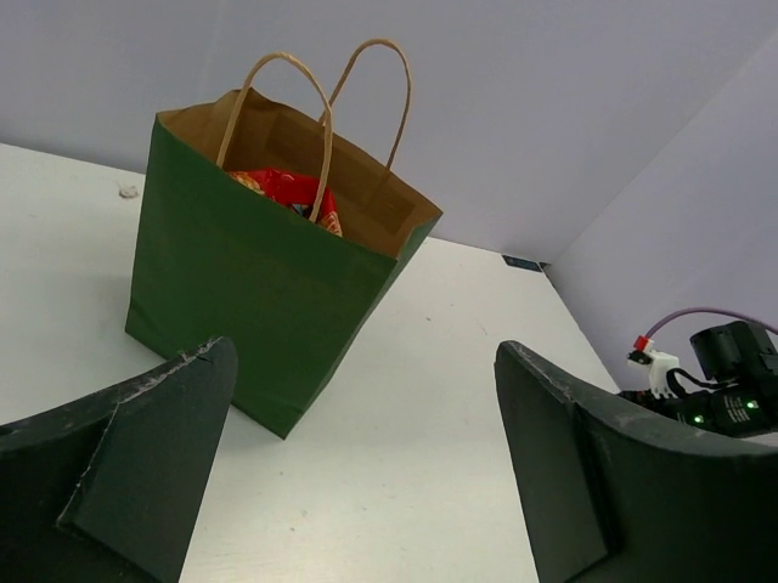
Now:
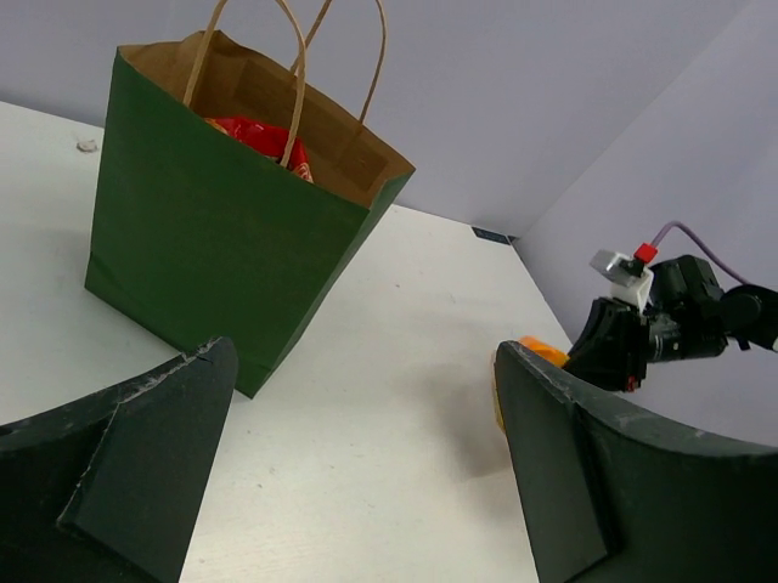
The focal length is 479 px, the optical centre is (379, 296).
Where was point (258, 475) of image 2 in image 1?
[290, 518]
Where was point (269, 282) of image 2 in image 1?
[300, 328]
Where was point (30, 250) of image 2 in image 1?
[76, 297]
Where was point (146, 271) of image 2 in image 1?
[182, 317]
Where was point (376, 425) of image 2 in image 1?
[408, 465]
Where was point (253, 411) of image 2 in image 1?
[285, 452]
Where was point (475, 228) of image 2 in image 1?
[506, 257]
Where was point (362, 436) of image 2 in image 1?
[395, 476]
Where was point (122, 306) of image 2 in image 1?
[159, 349]
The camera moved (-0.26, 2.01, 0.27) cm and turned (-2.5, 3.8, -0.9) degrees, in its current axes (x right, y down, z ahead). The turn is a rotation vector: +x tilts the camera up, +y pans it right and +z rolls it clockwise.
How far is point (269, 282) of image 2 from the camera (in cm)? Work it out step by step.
In image 1: (300, 328)
Lens distortion: small
Corrected for the turn = (300, 328) rotated by (2.5, -3.8, 0.9) degrees = (267, 306)
Shift in y = 306 - 282 = 24 px
Pixels from centre = 306 - 296 = 10 px
Depth = (focal length * move down - pixels from centre * move ahead) / shift = (479 * 2.01 - 10 * 0.27) / 24 = (962.79 - 2.7) / 24 = 960.09 / 24 = 40.0 cm
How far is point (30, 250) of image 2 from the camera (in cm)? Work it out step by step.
In image 1: (76, 297)
Lens distortion: small
Corrected for the turn = (76, 297) rotated by (2.5, -3.8, 0.9) degrees = (29, 270)
Shift in y = 270 - 250 = 20 px
Pixels from centre = 270 - 296 = -26 px
Depth = (focal length * move down - pixels from centre * move ahead) / shift = (479 * 2.01 - (-26) * 0.27) / 20 = (962.79 - (-7.02)) / 20 = 969.81 / 20 = 48.5 cm
